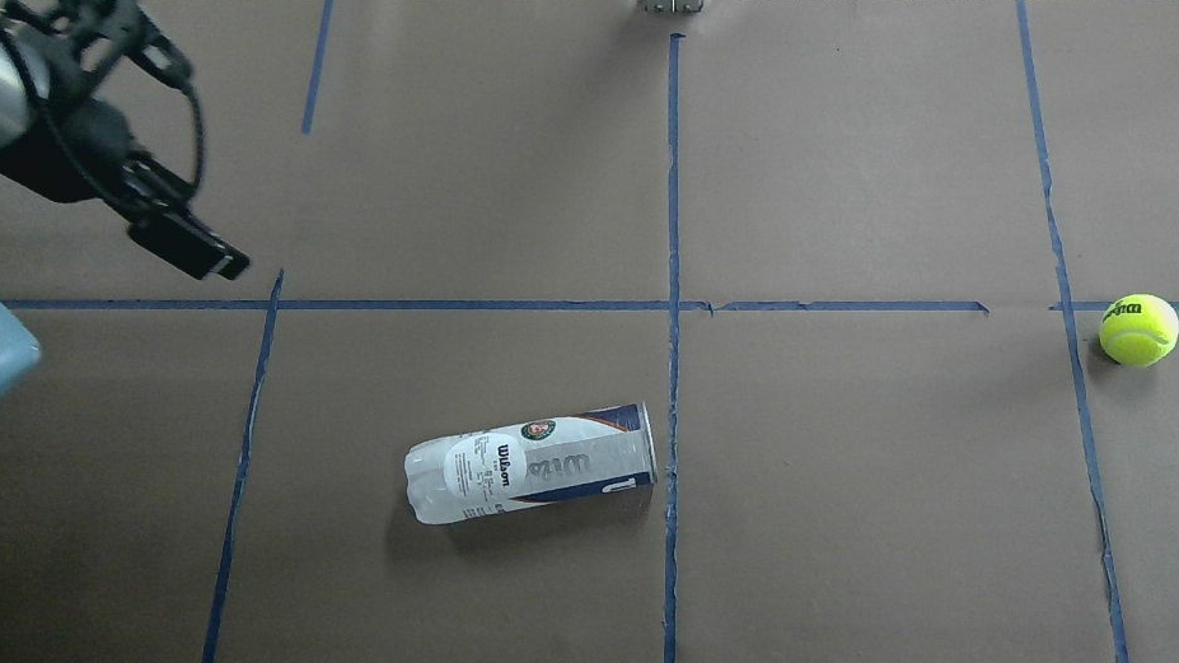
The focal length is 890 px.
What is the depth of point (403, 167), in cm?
95.1
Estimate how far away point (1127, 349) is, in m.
0.838
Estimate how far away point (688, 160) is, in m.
0.958
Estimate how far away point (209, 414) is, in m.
0.853
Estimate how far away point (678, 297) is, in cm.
89.9
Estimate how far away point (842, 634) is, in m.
0.783
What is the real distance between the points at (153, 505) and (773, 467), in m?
0.575
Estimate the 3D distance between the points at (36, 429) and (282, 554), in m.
0.283
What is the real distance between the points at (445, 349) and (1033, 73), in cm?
71.2
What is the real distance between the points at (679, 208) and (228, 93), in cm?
52.1
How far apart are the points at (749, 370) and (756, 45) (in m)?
0.406
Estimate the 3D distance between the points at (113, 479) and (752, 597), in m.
0.600
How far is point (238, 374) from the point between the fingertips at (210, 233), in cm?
21.7
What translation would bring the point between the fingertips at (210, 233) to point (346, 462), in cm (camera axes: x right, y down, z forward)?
4.7, 18.4, 14.9
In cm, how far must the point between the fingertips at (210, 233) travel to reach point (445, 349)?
24.5
